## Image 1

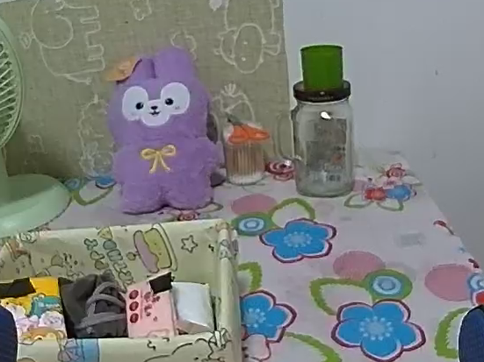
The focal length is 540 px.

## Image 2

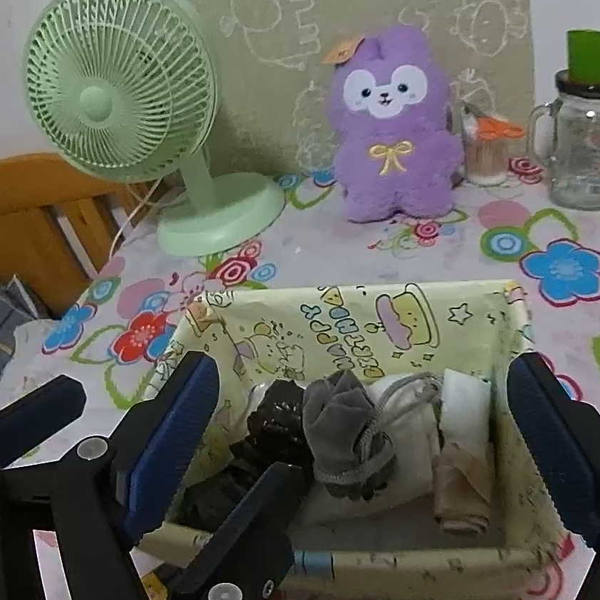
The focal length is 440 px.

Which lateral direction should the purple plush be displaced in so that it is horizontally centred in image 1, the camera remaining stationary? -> right
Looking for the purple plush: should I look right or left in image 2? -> right
